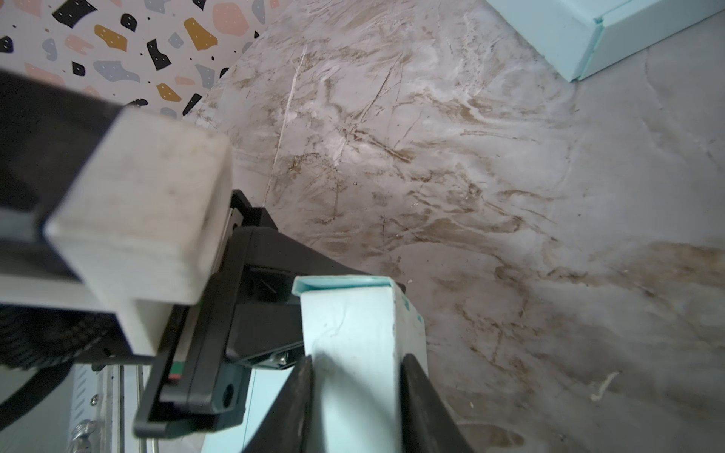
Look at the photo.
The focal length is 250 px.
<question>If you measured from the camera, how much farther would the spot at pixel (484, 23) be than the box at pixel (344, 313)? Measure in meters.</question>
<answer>0.159 m</answer>
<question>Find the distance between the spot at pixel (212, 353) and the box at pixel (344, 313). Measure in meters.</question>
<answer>0.053 m</answer>
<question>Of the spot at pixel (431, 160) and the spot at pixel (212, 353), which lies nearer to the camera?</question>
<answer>the spot at pixel (212, 353)</answer>
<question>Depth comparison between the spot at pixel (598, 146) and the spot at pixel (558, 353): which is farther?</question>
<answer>the spot at pixel (598, 146)</answer>
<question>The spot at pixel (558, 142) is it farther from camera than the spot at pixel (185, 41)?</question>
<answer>no</answer>
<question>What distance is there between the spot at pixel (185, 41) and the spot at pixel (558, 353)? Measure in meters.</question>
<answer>0.674 m</answer>
